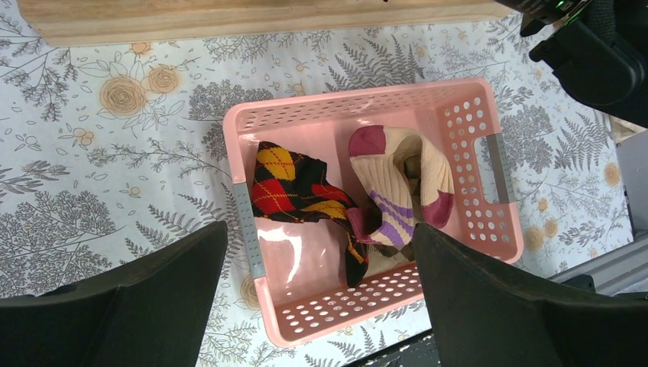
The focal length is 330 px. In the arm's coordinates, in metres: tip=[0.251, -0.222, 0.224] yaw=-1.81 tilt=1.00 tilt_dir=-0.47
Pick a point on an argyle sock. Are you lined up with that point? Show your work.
Argyle sock: pixel (296, 198)
Going straight down, the gripper lands at: (255, 220)
Offset right in the picture: about 0.035 m
Offset up in the picture: about 0.023 m
Picture right, in the arm's axes = (cos(yaw), sin(yaw)) = (cos(-1.81), sin(-1.81)) = (-0.237, -0.972)
Picture up, in the arm's axes = (-sin(yaw), cos(yaw)) = (0.972, -0.237)
Move = offset right * picture right + offset up * picture up = 0.035 * (-0.237, -0.972) + 0.023 * (0.972, -0.237) = (0.014, -0.039) m
Goal = tip + move = (0.251, -0.222) + (0.014, -0.039) = (0.265, -0.261) m
Length of the move = sqrt(0.014^2 + (-0.039)^2) = 0.041 m
Lined up (within 0.02 m)? 0.041 >= 0.02, so no
